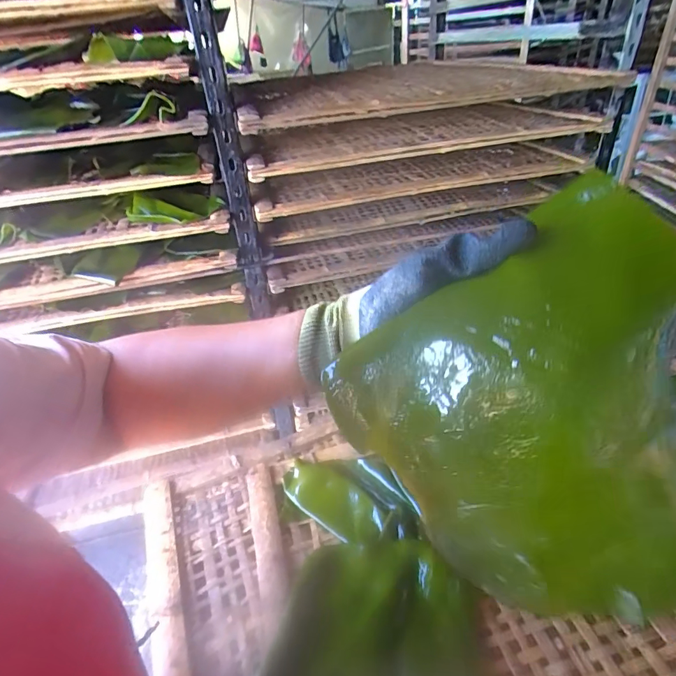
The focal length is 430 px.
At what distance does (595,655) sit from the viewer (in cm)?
40.0

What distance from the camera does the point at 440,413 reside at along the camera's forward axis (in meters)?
0.25

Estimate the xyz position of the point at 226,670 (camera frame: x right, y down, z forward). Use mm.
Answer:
(-117, 346, 447)

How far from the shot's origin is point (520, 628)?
0.42 m

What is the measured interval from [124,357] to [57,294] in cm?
68.6

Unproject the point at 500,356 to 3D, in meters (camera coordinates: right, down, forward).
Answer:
(0.089, 0.010, 0.236)

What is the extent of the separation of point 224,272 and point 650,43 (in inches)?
92.29

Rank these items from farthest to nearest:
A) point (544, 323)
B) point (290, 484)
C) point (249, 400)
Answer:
point (290, 484) > point (249, 400) > point (544, 323)

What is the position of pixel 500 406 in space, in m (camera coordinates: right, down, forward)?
(0.090, 0.038, 0.238)

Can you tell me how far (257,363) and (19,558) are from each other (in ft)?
0.55

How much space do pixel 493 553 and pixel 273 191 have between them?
2.742 feet

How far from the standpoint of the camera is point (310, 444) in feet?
2.33

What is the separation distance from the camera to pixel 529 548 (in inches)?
10.45

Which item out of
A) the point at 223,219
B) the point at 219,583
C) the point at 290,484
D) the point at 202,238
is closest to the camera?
the point at 219,583

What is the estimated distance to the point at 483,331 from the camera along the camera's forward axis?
0.24 meters

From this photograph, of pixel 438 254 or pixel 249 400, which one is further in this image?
pixel 249 400

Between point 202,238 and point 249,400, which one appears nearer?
point 249,400

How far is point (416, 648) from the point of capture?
1.389 ft

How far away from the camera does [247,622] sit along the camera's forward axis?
482 mm

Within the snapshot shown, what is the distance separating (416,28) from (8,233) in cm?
234.9

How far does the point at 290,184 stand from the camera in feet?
3.18

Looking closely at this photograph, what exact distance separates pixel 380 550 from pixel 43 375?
0.40 metres
